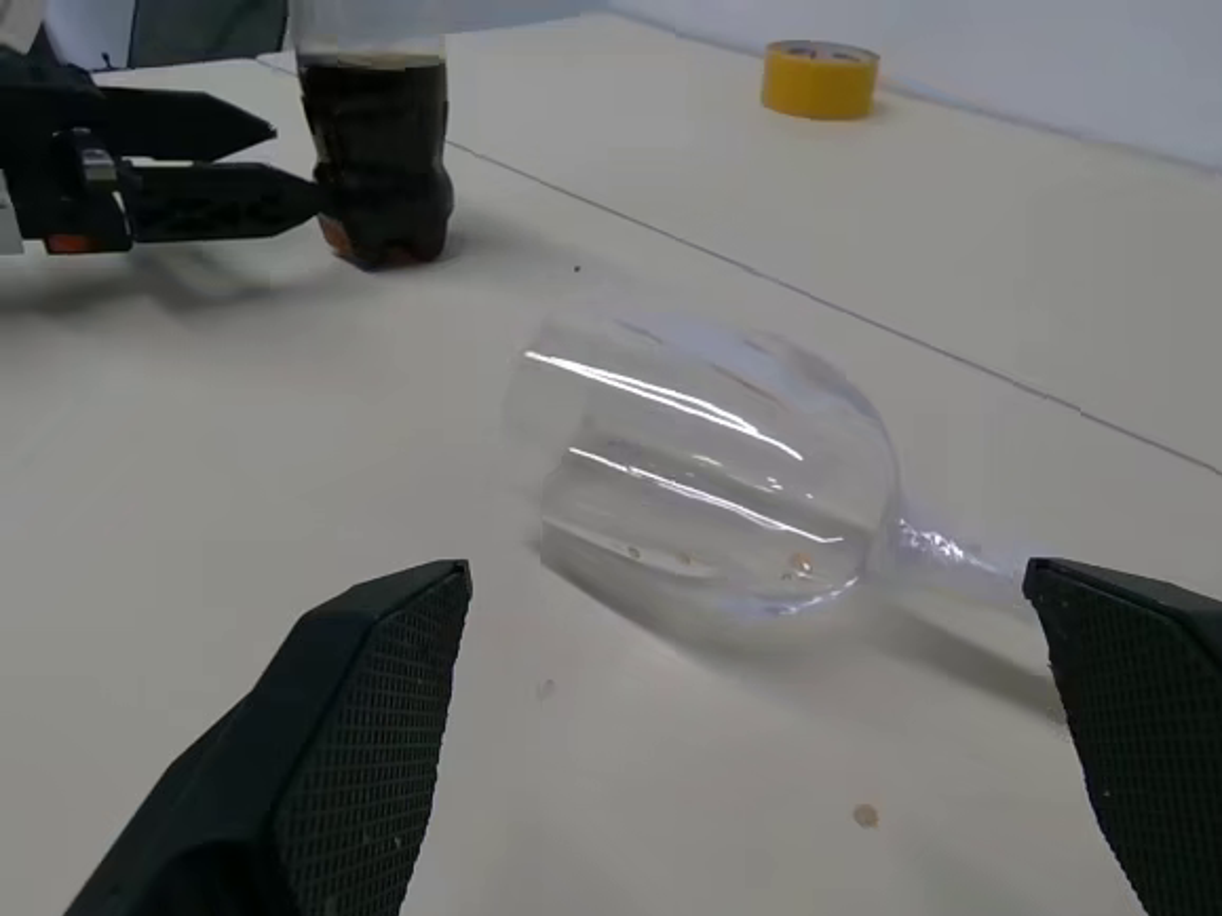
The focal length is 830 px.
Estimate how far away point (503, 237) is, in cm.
39.6
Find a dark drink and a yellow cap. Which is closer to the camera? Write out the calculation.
Dark drink: at (372, 106), depth: about 32.3 cm
Yellow cap: at (813, 79), depth: about 59.4 cm
Depths: 32.3 < 59.4
Closer to the camera: dark drink
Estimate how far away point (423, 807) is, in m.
0.086
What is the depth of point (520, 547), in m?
0.226
